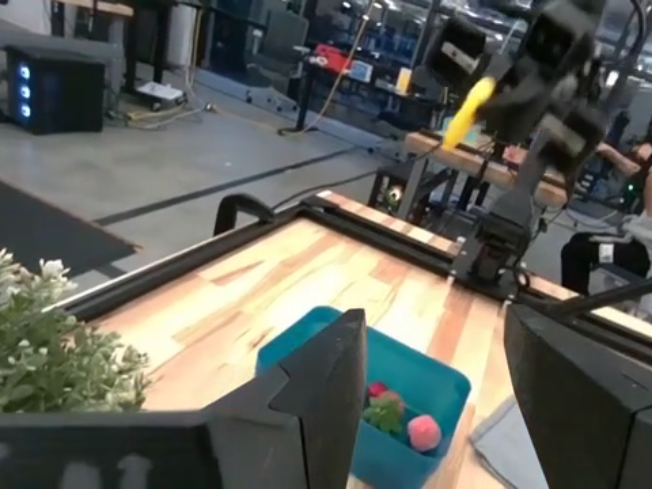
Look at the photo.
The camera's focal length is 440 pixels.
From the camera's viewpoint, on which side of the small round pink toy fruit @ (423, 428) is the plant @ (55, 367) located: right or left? left
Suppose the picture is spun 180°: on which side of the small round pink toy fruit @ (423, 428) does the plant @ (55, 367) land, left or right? right
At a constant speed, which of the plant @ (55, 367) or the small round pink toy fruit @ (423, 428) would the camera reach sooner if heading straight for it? the plant
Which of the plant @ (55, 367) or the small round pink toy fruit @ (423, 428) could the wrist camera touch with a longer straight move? the small round pink toy fruit
